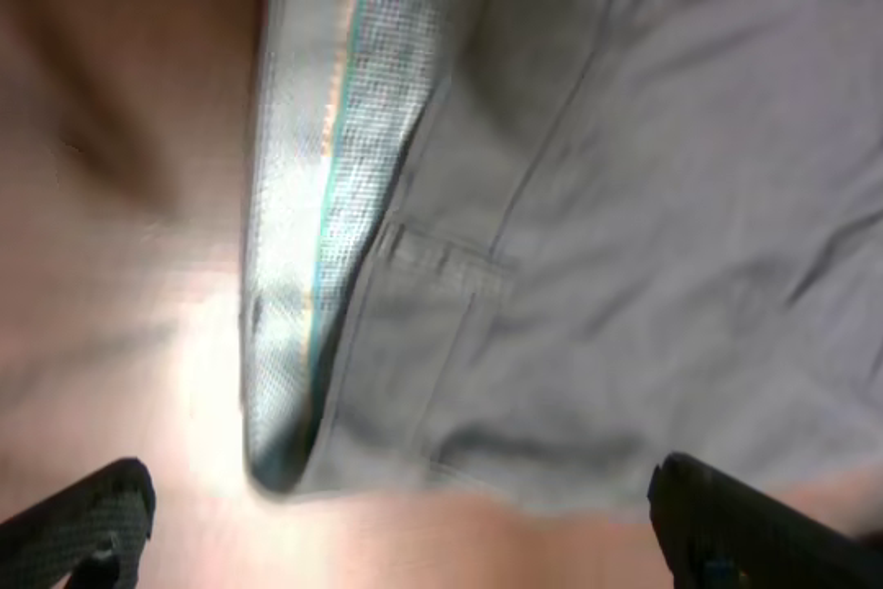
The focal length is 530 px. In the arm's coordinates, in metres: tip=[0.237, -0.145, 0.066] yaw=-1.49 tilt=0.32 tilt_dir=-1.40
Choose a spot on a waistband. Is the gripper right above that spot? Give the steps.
Waistband: pixel (309, 246)
Spot straight below the gripper: (319, 306)
Offset right in the picture: about -0.001 m
Offset up in the picture: about 0.020 m
Picture right, in the arm's axes = (cos(yaw), sin(yaw)) = (cos(-1.49), sin(-1.49)) = (0.081, -0.997)
Picture up, in the arm's axes = (-sin(yaw), cos(yaw)) = (0.997, 0.081)
Move = offset right * picture right + offset up * picture up = -0.001 * (0.081, -0.997) + 0.020 * (0.997, 0.081) = (0.020, 0.003) m
Target = tip + move = (0.237, -0.145) + (0.020, 0.003) = (0.257, -0.142) m
Distance to move = sqrt(0.020^2 + 0.003^2) = 0.02022 m
Lined up (within 0.02 m)? 0.02022 >= 0.02, so no
